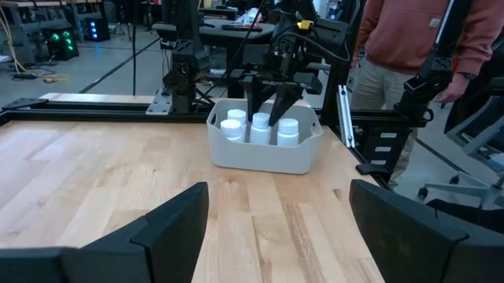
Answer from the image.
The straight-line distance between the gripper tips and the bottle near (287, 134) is 351 mm.
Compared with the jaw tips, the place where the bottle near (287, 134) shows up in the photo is higher.
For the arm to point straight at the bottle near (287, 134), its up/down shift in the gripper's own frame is 84 mm down.
